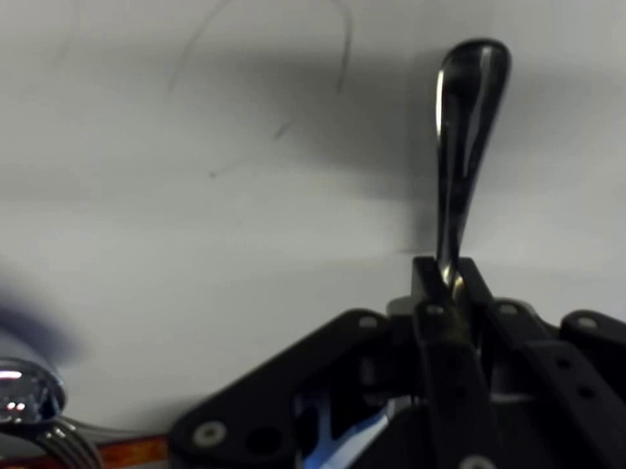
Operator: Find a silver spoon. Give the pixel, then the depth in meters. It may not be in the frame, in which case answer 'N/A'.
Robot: x=469, y=111, 0.13 metres
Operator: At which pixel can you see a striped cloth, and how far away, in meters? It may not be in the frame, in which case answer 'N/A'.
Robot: N/A
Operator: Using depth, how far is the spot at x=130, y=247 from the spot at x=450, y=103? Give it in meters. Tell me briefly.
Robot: About 0.12 metres.
